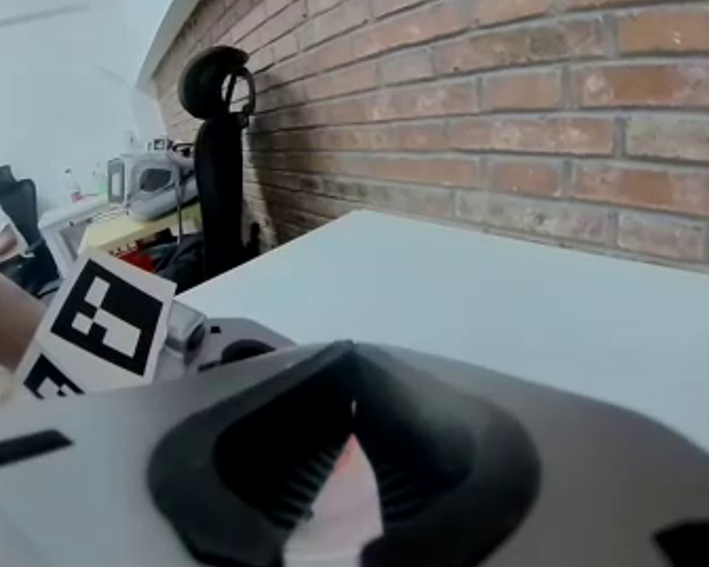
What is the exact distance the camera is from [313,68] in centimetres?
56.9

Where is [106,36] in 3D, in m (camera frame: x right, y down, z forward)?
(-1.777, -1.554, 1.448)

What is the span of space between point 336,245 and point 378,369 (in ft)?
1.52

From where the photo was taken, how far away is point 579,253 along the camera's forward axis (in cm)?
37.6

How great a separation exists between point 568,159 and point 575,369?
25.2 centimetres

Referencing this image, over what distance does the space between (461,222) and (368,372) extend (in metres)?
0.45

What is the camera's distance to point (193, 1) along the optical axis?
69.5 cm

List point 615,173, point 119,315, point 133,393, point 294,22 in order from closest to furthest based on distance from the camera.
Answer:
point 133,393, point 119,315, point 615,173, point 294,22

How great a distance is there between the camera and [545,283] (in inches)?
13.93

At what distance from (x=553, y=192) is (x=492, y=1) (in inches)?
10.50

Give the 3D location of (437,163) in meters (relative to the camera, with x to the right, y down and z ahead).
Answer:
(0.136, -0.190, 0.478)

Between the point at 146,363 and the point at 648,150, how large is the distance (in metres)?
0.48

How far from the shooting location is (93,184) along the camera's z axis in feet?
5.86

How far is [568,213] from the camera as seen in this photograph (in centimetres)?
36.6

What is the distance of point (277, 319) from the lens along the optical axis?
413 millimetres

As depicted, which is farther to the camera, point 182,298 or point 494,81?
point 182,298

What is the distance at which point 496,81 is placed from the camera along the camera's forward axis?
33.6cm

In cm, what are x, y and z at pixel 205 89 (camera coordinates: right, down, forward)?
(-32.3, -38.9, 55.2)

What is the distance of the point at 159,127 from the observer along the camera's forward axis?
6.177 feet

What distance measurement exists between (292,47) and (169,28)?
775mm

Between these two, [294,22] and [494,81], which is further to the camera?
[294,22]

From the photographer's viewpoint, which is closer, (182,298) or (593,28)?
(593,28)

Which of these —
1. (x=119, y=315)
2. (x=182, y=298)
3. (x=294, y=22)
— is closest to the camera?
(x=119, y=315)
